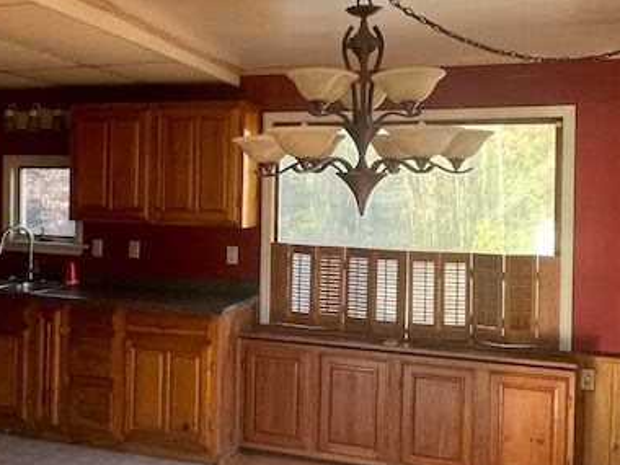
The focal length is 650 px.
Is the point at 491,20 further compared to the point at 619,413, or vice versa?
the point at 619,413

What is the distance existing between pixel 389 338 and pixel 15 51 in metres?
2.60

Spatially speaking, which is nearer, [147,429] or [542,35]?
[542,35]

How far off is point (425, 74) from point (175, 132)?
7.49 ft

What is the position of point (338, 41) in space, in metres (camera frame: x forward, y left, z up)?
(3.39, -0.15, 1.00)

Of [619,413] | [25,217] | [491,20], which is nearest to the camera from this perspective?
[491,20]

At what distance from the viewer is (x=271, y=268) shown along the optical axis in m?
4.20

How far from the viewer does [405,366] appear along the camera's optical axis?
3.73 m

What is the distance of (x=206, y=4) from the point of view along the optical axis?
8.90ft

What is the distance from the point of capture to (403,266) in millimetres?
3958

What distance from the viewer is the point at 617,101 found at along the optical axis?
145 inches

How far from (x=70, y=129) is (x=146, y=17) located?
62.3 inches

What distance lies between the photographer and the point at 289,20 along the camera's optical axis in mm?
2959

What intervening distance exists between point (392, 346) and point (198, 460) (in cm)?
129

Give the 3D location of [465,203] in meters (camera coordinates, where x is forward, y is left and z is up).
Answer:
(3.92, -0.91, 0.18)

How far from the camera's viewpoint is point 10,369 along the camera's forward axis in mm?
4014

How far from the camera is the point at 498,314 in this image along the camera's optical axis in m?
3.85

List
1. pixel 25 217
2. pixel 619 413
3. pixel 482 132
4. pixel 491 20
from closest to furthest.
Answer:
1. pixel 482 132
2. pixel 491 20
3. pixel 619 413
4. pixel 25 217

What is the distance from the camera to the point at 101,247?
450cm

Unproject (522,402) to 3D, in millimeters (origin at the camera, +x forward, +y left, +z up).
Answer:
(3582, -1112, -885)

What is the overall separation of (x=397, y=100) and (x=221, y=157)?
2.00 metres

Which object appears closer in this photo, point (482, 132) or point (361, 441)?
point (482, 132)

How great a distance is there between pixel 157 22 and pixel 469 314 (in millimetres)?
2358
